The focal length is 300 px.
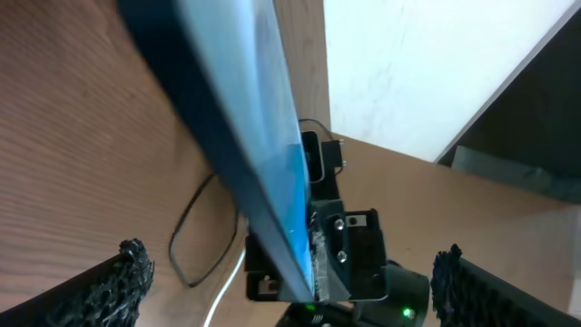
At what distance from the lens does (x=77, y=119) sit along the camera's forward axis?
194 mm

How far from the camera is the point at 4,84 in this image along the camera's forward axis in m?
0.15

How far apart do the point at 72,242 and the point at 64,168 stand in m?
0.07

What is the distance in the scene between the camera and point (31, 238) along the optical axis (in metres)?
0.19

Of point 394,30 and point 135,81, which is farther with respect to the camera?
point 394,30

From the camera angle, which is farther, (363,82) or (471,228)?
(471,228)

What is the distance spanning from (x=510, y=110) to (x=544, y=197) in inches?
18.92

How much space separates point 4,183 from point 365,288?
0.747 feet

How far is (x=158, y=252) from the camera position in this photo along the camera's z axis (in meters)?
0.34

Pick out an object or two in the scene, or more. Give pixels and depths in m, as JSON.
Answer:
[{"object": "phone", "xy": [241, 128], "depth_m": 0.058}]

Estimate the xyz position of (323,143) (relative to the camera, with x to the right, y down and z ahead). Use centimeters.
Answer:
(2.6, -1.7, 24.2)

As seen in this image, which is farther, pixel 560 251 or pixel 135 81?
pixel 560 251

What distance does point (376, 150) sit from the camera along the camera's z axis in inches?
39.57

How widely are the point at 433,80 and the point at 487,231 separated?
59.4 cm

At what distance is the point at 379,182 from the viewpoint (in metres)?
0.98

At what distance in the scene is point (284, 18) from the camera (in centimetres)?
41.6

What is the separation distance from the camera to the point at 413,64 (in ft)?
1.95

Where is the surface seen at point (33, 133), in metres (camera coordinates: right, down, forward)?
(-0.153, -0.018, 0.172)
